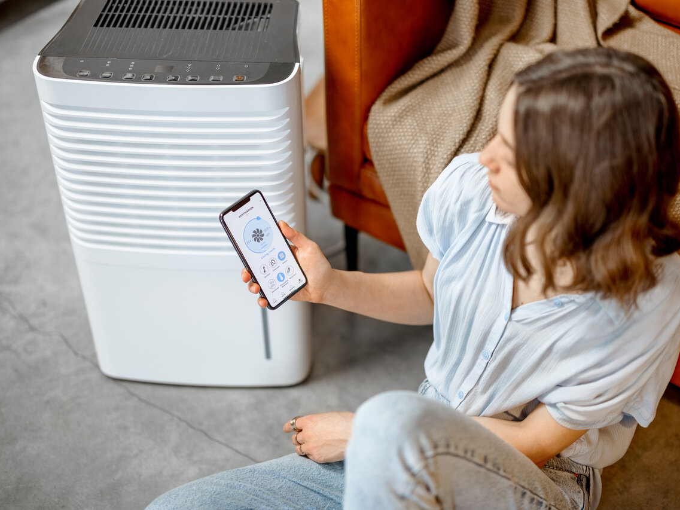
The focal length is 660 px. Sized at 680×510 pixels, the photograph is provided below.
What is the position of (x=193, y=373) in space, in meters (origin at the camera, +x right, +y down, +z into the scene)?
(-0.29, 0.23, 1.29)

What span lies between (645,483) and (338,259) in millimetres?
797

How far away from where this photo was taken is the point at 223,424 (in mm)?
1261

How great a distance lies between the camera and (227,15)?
1021 millimetres

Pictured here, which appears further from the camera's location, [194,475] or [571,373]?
[194,475]

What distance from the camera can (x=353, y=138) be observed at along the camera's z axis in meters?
1.21

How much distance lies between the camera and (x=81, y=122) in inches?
36.3

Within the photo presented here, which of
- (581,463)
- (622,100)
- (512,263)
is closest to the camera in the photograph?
(622,100)

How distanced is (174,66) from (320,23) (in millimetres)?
1683

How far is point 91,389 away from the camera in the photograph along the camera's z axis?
132 cm

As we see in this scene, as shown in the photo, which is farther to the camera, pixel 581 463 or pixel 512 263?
pixel 581 463

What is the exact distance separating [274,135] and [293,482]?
47 centimetres

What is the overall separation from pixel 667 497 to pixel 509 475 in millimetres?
676

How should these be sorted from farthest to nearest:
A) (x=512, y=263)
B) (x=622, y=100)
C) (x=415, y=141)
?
(x=415, y=141) > (x=512, y=263) > (x=622, y=100)

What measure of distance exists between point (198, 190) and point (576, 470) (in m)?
0.67

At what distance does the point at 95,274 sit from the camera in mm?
1127

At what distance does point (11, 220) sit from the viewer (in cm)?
169

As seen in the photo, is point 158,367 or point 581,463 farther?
point 158,367

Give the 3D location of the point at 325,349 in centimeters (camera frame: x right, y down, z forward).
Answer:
(-3, 20, 141)

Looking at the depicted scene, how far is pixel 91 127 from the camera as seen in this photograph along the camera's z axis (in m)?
0.92

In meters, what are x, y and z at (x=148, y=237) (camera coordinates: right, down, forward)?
(-0.31, -0.03, 1.06)

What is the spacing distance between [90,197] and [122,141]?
128mm

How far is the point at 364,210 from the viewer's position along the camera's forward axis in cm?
133
